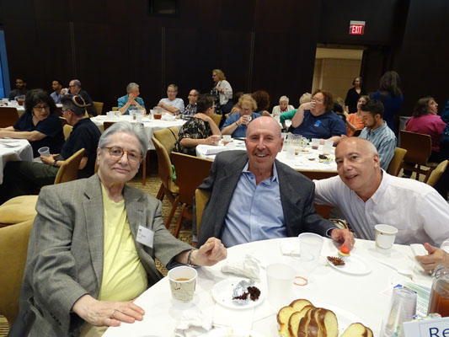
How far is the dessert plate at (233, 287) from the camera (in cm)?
113.7
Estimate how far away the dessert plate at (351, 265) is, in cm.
136.0
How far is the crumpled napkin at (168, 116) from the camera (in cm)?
611.9
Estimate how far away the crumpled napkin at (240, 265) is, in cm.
126.2
